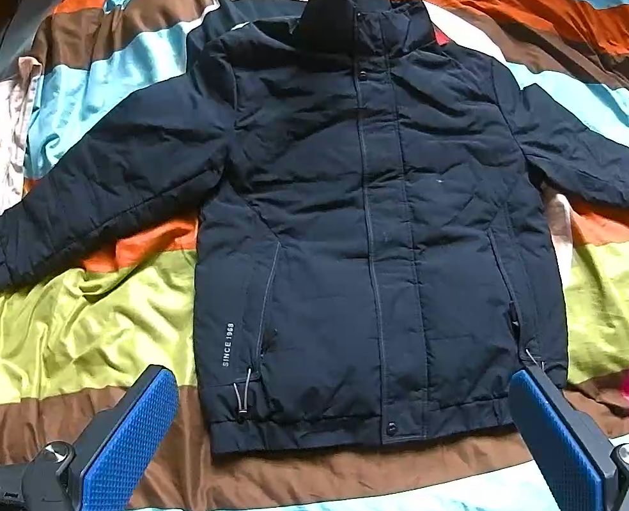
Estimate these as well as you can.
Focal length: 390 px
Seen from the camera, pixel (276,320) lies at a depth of nineteen inches.
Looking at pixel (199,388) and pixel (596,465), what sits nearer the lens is pixel (596,465).
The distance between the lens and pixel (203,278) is twenty inches.
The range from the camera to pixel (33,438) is sixteen inches.
